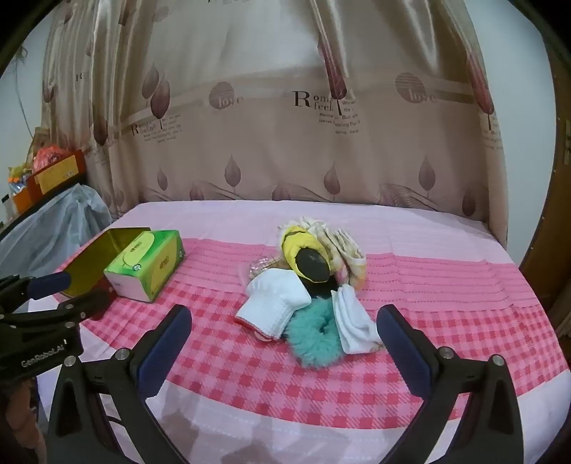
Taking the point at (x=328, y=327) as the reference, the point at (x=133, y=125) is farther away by 33.0cm.
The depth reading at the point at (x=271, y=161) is 55.4cm.
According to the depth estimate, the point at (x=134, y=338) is 23.5cm from the camera.
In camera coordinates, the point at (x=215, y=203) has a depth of 62.5cm.
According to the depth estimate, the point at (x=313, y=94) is 42.8cm from the camera.
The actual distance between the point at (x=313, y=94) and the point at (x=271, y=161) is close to 20.9cm.
